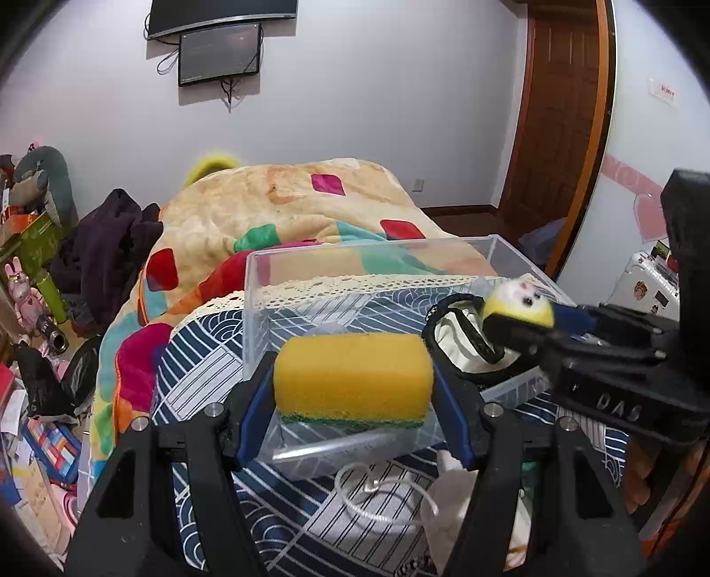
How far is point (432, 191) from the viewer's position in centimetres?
181.5

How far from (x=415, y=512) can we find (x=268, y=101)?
1485mm

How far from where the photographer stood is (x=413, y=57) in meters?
1.134

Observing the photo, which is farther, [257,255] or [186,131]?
[186,131]

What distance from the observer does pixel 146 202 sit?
1074mm

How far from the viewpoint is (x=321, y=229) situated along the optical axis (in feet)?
1.591

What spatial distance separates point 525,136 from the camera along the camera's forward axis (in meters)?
1.550

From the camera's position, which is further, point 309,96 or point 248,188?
point 309,96

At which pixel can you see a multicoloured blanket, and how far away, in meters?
(310, 199), 0.576 meters

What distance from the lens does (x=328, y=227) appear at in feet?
1.585

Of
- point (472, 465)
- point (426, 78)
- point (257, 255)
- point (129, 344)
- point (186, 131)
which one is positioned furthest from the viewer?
point (426, 78)

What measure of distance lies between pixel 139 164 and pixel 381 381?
1.530 m

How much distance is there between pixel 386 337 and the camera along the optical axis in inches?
4.32

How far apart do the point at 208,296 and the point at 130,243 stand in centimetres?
29.1

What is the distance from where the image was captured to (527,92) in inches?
53.57

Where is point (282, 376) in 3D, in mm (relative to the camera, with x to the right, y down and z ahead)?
(-26, 32, 93)

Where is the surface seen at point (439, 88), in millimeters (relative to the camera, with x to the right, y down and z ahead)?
(521, -1241, 1310)

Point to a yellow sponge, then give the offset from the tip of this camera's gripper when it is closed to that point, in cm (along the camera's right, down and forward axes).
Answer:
(352, 375), offset (-0.1, -0.4, -3.9)

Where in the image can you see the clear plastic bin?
(496, 248)

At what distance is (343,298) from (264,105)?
1.276m
